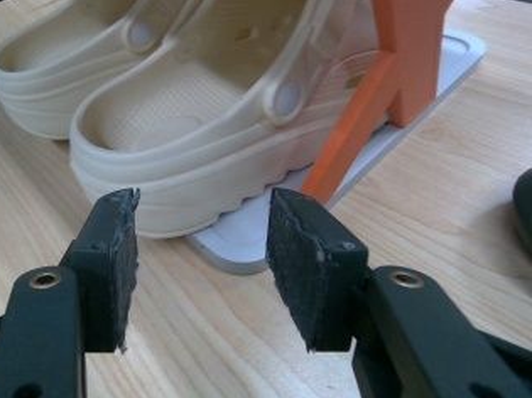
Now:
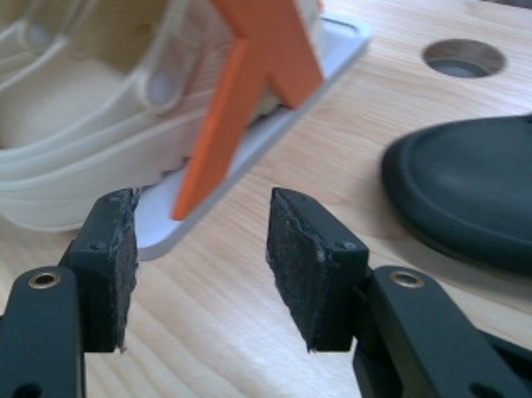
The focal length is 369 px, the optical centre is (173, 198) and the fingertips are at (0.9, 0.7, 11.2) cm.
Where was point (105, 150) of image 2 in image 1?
[222, 159]
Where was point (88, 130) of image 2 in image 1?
[210, 137]
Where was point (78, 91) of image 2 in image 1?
[181, 94]
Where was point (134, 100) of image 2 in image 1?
[257, 109]
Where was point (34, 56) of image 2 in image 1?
[133, 55]
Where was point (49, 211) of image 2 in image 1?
[157, 217]
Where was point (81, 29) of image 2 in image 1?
[191, 30]
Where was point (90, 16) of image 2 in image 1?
[201, 17]
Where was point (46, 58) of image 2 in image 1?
[154, 58]
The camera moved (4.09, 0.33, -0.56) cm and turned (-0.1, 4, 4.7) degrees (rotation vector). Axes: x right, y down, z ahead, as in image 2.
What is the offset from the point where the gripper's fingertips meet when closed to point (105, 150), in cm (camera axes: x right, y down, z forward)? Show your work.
Same point in image 1: (222, 159)
Lens distortion: small
Without the rotation = (222, 159) rotated by (0.1, -4, -4.7) degrees = (193, 156)
Disparity in x = 193 − 105 = 88 px
Pixels from centre = 193 − 173 = 20 px
Depth = (focal length × move right − pixels from centre × move ahead) / disparity = (369 × 4.09 − 20 × (-0.56)) / 88 = (1509.21 − (-11.2)) / 88 = 1520.41 / 88 = 17.3 cm
Right of the camera = (x − centre x) × depth / focal length = (105 − 173) × 17.3 / 369 = -3.2 cm
Down from the camera = (y − centre y) × depth / focal length = (150 − 198) × 17.3 / 369 = -2.3 cm
From the fingertips = (right, down, depth) − fingertips = (-3.2, -2.3, 17.3) − (0.9, 0.7, 11.2) = (-4.1, -3.0, 6.1) cm
Would closing now pinch that exact spot? no
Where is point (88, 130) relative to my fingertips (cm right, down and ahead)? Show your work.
Same point in image 1: (210, 137)
Lens distortion: small
Without the rotation = (210, 137) rotated by (0.1, -4, -4.7) degrees = (179, 135)
Disparity in x = 179 − 88 = 91 px
Pixels from centre = 179 − 173 = 6 px
Depth = (focal length × move right − pixels from centre × move ahead) / disparity = (369 × 4.09 − 6 × (-0.56)) / 91 = (1509.21 − (-3.36)) / 91 = 1512.57 / 91 = 16.6 cm
Right of the camera = (x − centre x) × depth / focal length = (88 − 173) × 16.6 / 369 = -3.8 cm
Down from the camera = (y − centre y) × depth / focal length = (130 − 198) × 16.6 / 369 = -3.1 cm
From the fingertips = (right, down, depth) − fingertips = (-3.8, -3.1, 16.6) − (0.9, 0.7, 11.2) = (-4.7, -3.8, 5.4) cm
Would closing now pinch that exact spot? no
